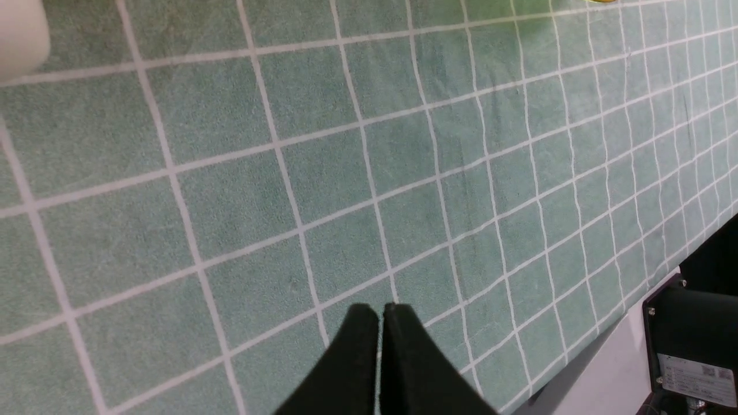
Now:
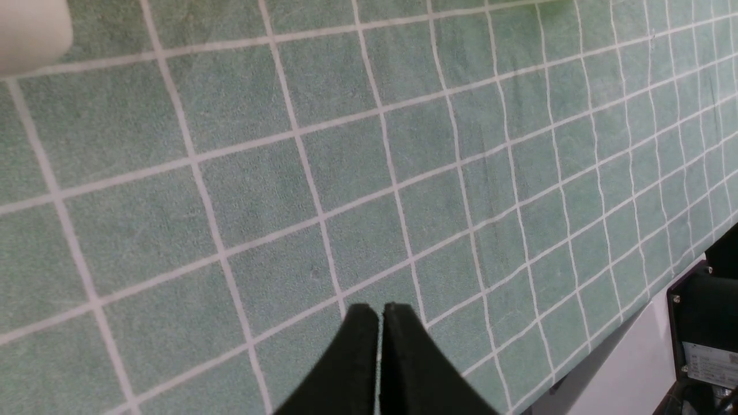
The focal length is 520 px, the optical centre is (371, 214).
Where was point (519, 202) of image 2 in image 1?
[497, 215]
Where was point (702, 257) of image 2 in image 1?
[676, 270]
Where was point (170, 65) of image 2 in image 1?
[149, 77]
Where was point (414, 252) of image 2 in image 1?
[393, 264]
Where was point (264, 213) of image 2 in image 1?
[242, 225]
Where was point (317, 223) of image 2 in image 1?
[296, 235]
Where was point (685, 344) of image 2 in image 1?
[659, 356]
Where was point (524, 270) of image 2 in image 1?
[502, 282]
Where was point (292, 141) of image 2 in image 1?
[271, 153]
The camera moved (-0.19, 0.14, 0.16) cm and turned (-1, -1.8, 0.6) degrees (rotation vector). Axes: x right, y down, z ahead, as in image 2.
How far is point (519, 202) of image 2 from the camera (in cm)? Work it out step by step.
In image 1: (497, 215)
Lens distortion: small
With the camera's turn undone = (497, 215) rotated by (1, 1.8, -0.6) degrees = (514, 204)
Disparity in x = 514 - 519 = -5 px, too small to triangulate
Estimated depth ~ 32.9 cm
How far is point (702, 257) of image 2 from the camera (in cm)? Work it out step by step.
In image 1: (676, 270)
Lens distortion: small
With the camera's turn undone = (676, 270) rotated by (1, 1.8, -0.6) degrees = (698, 258)
Disparity in x = 698 - 702 = -4 px, too small to triangulate
Estimated depth ~ 50.2 cm
